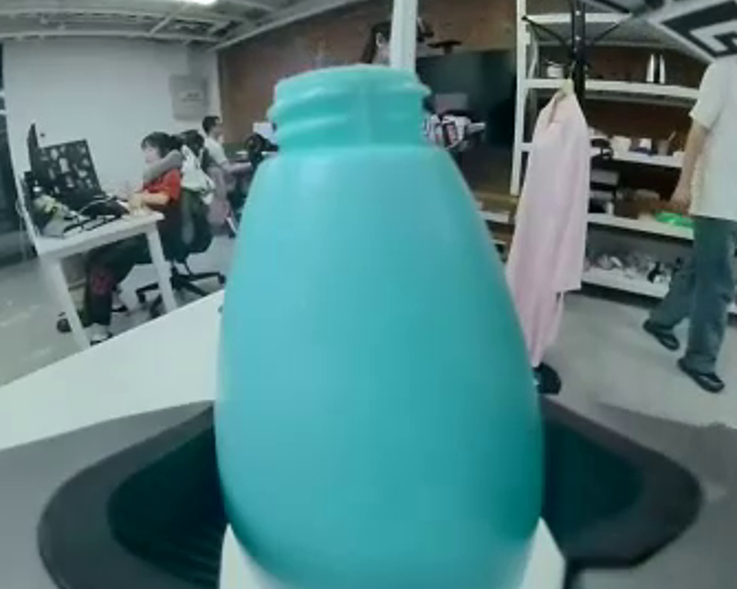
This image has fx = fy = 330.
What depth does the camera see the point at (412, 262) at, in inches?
2.2 in
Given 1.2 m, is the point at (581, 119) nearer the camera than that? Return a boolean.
true
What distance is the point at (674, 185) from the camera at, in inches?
75.4 in
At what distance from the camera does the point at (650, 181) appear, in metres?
2.009 m
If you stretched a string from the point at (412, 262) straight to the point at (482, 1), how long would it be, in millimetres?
3478 mm
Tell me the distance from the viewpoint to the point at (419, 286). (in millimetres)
56 mm
